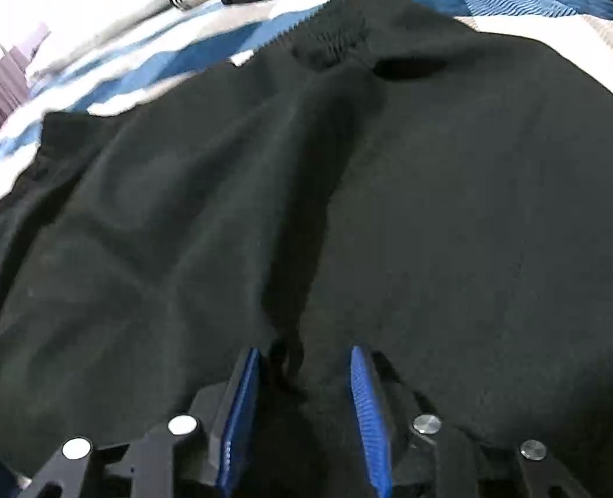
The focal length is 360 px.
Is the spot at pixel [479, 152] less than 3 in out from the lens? No.
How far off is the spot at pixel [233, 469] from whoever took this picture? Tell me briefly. Somewhere near 2.6 in.
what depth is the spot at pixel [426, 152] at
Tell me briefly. 5.8 in.
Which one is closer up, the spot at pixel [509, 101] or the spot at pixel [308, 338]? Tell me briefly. Looks like the spot at pixel [308, 338].
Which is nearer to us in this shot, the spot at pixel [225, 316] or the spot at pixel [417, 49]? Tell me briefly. the spot at pixel [225, 316]
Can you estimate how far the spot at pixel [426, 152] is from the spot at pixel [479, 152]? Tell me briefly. Straight line: 0.9 in.
